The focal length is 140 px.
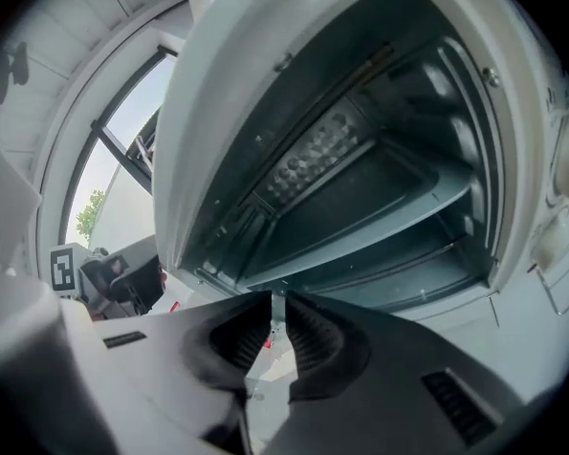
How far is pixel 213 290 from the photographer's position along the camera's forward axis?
0.21 m

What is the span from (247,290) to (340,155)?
305 millimetres

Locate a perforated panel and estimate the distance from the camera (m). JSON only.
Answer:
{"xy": [308, 155], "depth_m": 0.263}

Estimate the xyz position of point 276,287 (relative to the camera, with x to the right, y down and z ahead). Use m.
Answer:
(-0.015, 0.122, 0.282)

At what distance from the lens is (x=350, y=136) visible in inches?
8.54

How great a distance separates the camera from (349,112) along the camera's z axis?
7.44 inches

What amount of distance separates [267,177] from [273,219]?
0.344 feet

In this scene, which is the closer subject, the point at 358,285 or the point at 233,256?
the point at 358,285

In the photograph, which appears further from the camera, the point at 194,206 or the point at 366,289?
the point at 366,289

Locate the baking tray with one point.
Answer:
(383, 194)

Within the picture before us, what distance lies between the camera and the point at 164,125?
0.116 ft

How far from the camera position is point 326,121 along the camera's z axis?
210 millimetres

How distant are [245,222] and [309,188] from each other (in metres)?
0.16

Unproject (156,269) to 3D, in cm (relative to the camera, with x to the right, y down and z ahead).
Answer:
(-18.8, 6.4, 16.6)

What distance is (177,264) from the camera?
167mm

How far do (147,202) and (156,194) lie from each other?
1.25m

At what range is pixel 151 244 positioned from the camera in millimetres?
151

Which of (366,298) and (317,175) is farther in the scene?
(317,175)

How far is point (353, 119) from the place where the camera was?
19.5 cm
